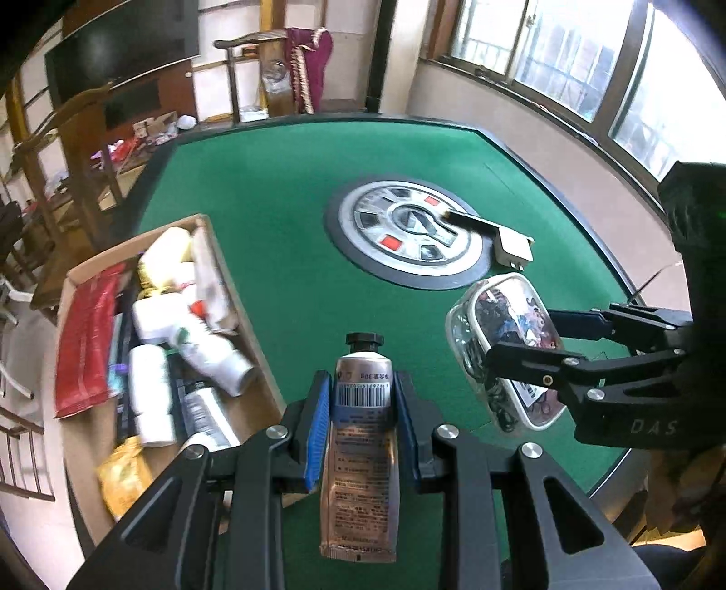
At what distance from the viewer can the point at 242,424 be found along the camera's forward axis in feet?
0.62

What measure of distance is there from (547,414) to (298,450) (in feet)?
0.46

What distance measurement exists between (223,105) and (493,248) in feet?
7.28

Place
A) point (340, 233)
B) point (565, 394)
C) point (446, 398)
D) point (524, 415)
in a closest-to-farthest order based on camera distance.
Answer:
point (565, 394) → point (524, 415) → point (446, 398) → point (340, 233)

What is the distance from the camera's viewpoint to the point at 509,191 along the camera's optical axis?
1.516ft

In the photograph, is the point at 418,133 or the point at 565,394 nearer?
the point at 565,394

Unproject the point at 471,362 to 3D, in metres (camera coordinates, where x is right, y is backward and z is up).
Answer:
(0.062, -0.148, -0.032)

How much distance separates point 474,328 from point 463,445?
0.09 m

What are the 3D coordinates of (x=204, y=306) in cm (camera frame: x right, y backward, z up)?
(-13.4, -21.0, -0.1)

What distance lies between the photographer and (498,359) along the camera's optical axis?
0.420 feet

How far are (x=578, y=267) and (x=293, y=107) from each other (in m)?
1.17

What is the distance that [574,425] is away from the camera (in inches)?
8.57

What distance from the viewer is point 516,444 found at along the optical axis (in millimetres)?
208

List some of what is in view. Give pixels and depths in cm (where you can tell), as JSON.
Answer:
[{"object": "clear case", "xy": [510, 319]}, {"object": "silver tube", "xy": [361, 454], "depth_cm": 10.1}, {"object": "green table", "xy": [282, 213], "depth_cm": 33.9}]

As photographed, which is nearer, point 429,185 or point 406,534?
point 406,534

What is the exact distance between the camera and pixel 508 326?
0.15 metres

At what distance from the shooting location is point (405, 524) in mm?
166

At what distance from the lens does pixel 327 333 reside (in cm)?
25.3
